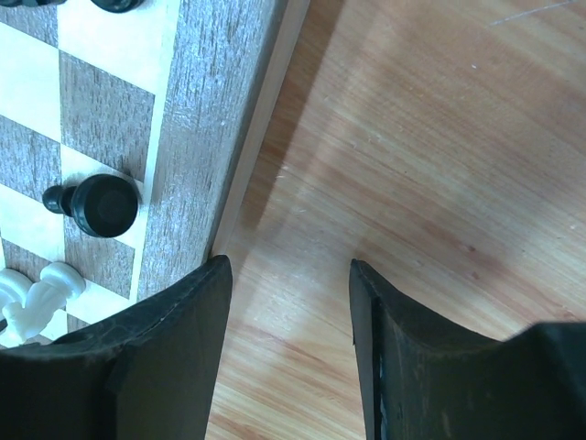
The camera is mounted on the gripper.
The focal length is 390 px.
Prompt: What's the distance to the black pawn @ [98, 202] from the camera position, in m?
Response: About 0.137 metres.

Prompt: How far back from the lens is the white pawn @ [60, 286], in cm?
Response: About 17.2 centimetres.

